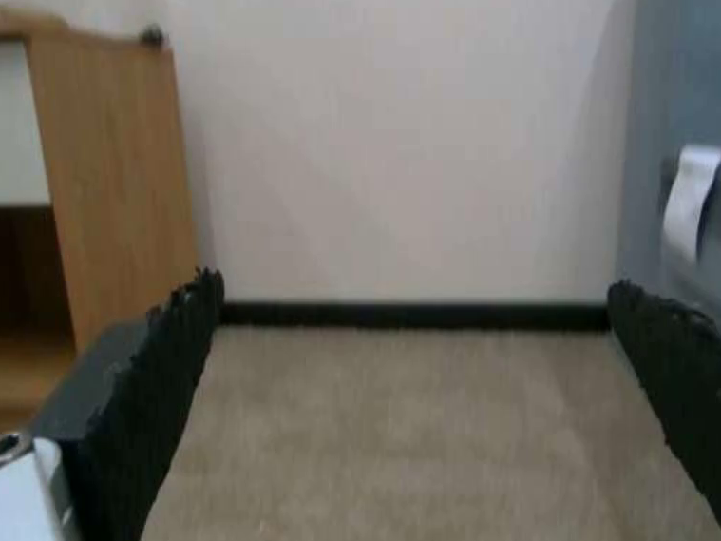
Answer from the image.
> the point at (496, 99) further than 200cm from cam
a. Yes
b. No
b
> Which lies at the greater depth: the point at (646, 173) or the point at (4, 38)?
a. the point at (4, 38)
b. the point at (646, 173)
b
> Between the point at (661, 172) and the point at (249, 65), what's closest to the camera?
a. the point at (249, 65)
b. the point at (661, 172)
b
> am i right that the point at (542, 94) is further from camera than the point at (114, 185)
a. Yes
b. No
a
